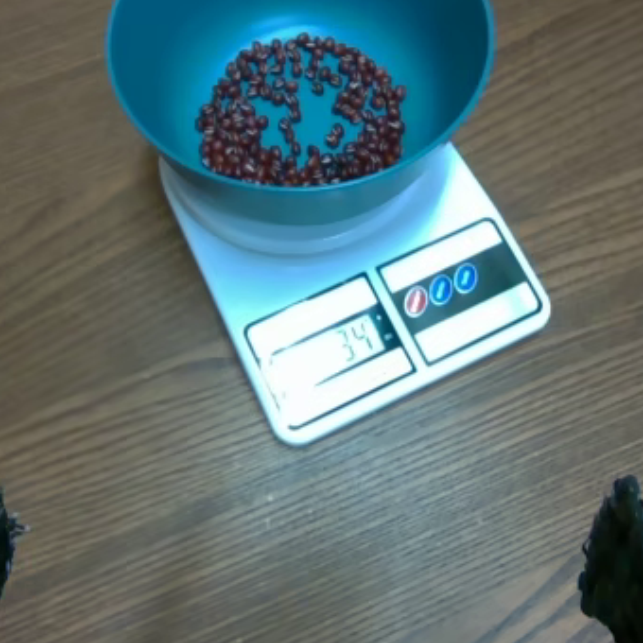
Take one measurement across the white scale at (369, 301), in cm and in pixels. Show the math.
Physical size ≈ 14.9 cm
Opposite edges: (220, 309), (481, 187)
Apparent size = √((481 − 220)² + (309 − 187)²) = 288 px
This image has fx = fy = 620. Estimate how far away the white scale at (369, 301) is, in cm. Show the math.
Depth = focal length × physical size / apparent size = 620 × 14.9 / 288 = 32.1 cm
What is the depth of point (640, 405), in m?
0.303
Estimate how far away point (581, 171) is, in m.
0.353
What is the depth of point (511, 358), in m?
0.312
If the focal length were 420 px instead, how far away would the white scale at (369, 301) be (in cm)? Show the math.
Depth = focal length × physical size / apparent size = 420 × 14.9 / 288 = 21.7 cm
